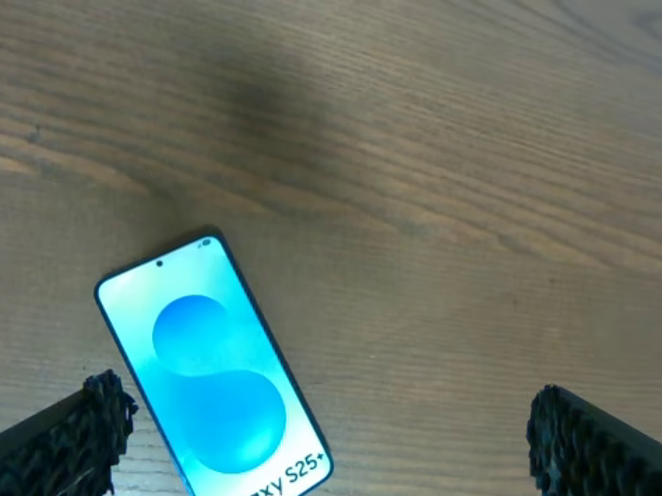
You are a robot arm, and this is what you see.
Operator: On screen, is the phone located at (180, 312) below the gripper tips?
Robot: No.
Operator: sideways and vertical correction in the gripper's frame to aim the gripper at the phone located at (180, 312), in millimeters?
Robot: The gripper should go 82 mm left and 69 mm down.
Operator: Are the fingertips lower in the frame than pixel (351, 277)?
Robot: Yes.
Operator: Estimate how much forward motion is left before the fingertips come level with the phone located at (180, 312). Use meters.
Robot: 0.141 m or so.
